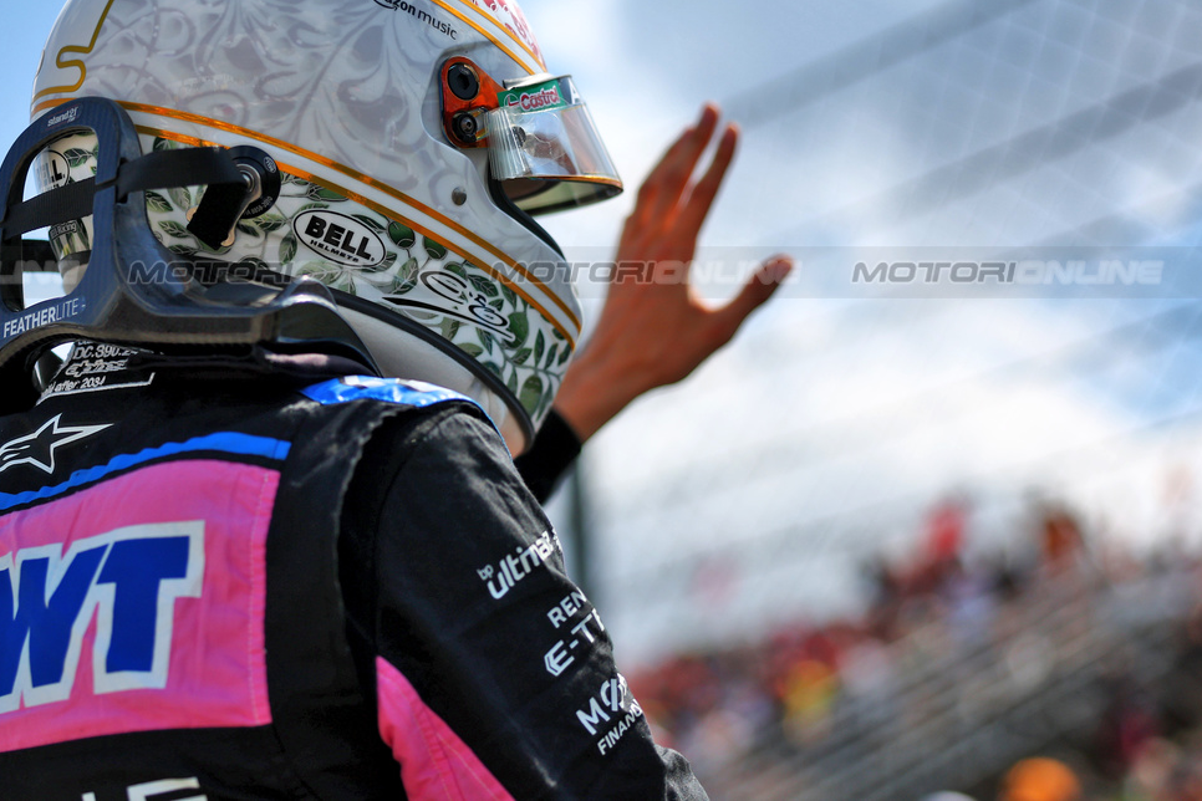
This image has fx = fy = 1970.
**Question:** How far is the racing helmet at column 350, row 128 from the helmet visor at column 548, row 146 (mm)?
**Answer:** Approximately 119 millimetres.

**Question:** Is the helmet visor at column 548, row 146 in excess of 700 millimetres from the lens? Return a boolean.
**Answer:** True

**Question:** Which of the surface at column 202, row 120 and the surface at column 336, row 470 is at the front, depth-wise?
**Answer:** The surface at column 336, row 470.

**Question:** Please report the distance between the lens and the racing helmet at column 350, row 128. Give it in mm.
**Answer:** Approximately 974 millimetres.

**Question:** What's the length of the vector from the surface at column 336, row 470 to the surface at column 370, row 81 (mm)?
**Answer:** Approximately 279 millimetres.

